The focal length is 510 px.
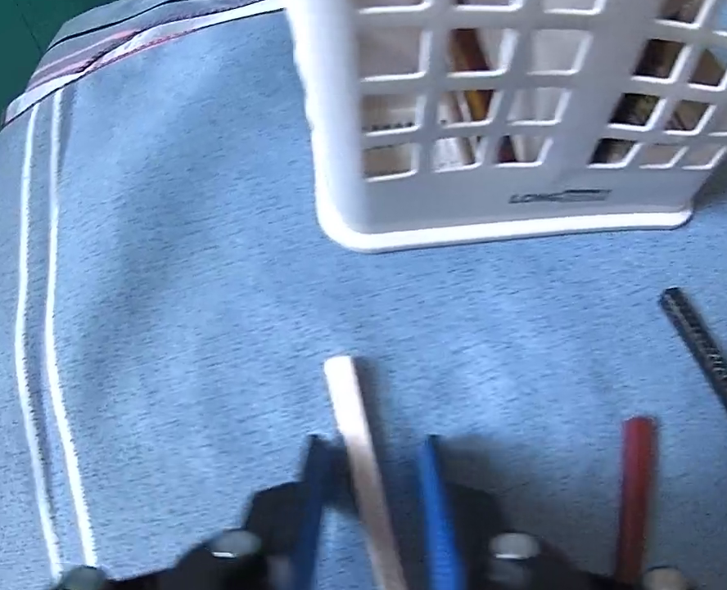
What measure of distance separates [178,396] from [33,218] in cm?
10.1

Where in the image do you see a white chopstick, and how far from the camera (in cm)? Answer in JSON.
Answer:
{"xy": [372, 484], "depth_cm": 12.2}

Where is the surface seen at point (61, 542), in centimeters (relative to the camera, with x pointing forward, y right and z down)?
(11.3, -8.7, 7.0)

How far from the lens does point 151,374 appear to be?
0.137 meters

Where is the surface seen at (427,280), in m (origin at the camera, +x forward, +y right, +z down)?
(0.151, 0.019, -0.005)

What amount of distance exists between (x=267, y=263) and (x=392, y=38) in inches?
3.31

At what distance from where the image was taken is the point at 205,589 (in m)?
0.065

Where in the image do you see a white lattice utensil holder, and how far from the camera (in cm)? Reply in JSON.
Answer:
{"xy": [503, 50], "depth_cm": 9.3}

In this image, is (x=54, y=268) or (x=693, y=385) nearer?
(x=693, y=385)

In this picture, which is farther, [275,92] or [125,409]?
[275,92]

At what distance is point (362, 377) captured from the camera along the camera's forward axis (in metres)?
0.137

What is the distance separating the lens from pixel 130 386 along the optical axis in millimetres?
135

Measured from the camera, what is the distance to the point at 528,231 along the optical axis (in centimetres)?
15.4

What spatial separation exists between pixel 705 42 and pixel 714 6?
0.038 feet

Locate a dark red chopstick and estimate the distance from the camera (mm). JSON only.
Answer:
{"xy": [634, 500], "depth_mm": 116}

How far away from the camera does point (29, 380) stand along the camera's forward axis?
13.5 cm

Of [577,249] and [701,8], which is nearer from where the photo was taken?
[701,8]

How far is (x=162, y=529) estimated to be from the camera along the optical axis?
11.6 cm

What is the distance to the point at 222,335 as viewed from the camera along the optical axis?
0.142 metres

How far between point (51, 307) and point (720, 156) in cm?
22.3
